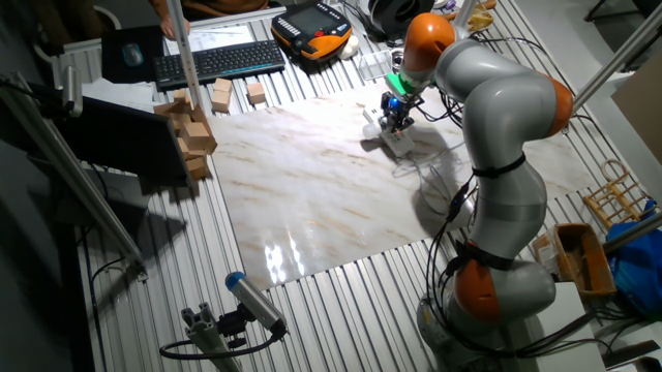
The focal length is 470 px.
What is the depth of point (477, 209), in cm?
99.3
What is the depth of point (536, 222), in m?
0.94
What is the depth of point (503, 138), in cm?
87.8
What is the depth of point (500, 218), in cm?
93.6
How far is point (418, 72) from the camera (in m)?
1.26
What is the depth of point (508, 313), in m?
0.95
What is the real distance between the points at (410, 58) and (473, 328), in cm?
69.0
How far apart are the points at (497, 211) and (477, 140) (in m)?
0.15
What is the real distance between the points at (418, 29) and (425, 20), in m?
0.03
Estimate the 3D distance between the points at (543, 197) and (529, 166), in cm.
7.2
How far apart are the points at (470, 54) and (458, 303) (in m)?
0.54
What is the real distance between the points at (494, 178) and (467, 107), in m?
0.15
